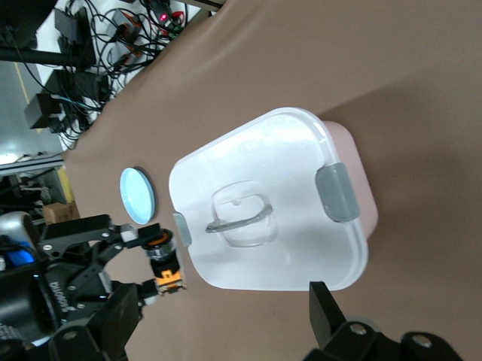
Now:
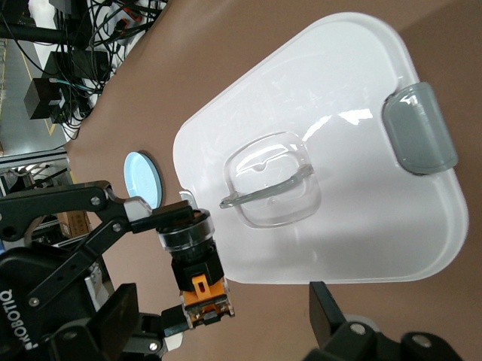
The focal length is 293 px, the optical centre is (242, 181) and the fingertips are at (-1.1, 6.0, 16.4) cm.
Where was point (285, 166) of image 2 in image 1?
[254, 204]
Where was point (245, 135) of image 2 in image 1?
[226, 178]
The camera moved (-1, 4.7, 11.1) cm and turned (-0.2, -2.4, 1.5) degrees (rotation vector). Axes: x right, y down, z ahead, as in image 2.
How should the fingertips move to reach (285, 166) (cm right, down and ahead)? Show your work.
Match in image 1: (254, 204)
Lens distortion: small
With the camera's turn undone = (254, 204) rotated by (0.2, 2.4, -1.5) degrees = (267, 203)
Disparity in y = 203 − 166 = 37 px
Pixels from centre = 203 − 181 = 22 px
Depth = (focal length × move down − pixels from centre × move ahead) / disparity = (293 × 4.7 − 22 × 11.1) / 37 = (1377.1 − 244.2) / 37 = 1132.9 / 37 = 30.6 cm
Right of the camera = (x − centre x) × depth / focal length = (285 − 242) × 30.6 / 293 = 4.5 cm
Down from the camera = (y − centre y) × depth / focal length = (166 − 181) × 30.6 / 293 = -1.6 cm
Offset = (right, down, depth) − fingertips = (4.5, -1.6, 30.6) − (-1.1, 6.0, 16.4) = (5.6, -7.6, 14.2) cm
Would the fingertips close on that exact spot? no
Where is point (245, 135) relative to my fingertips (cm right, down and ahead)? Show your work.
Match in image 1: (226, 178)
Lens distortion: small
With the camera's turn undone = (226, 178) rotated by (0.2, 2.4, -1.5) degrees = (238, 177)
Disparity in y = 177 − 135 = 42 px
Pixels from centre = 177 − 181 = -4 px
Depth = (focal length × move down − pixels from centre × move ahead) / disparity = (293 × 4.7 − (-4) × 11.1) / 42 = (1377.1 − (-44.4)) / 42 = 1421.5 / 42 = 33.8 cm
Right of the camera = (x − centre x) × depth / focal length = (245 − 242) × 33.8 / 293 = 0.3 cm
Down from the camera = (y − centre y) × depth / focal length = (135 − 181) × 33.8 / 293 = -5.3 cm
Offset = (right, down, depth) − fingertips = (0.3, -5.3, 33.8) − (-1.1, 6.0, 16.4) = (1.4, -11.3, 17.4) cm
Would the fingertips close on that exact spot? no
